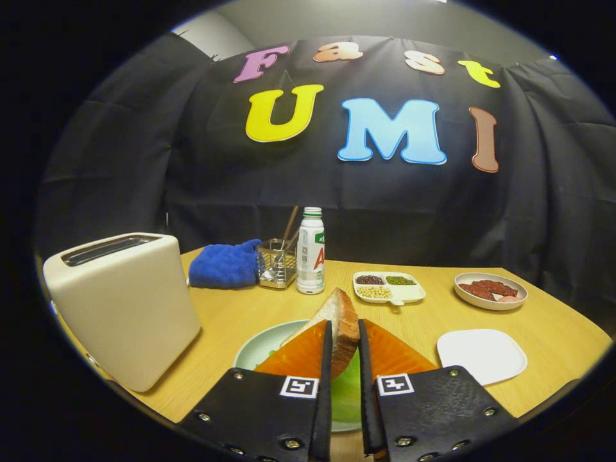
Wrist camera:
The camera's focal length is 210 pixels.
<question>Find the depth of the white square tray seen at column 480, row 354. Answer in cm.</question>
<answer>16.8</answer>
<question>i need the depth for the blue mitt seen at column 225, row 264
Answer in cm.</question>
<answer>46.1</answer>
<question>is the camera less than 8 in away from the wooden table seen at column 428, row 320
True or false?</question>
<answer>false</answer>
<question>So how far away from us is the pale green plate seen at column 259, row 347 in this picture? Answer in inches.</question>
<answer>9.1</answer>
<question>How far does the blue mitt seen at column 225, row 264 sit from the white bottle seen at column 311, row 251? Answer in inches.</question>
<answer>8.2</answer>
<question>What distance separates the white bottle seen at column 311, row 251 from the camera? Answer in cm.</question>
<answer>43.2</answer>
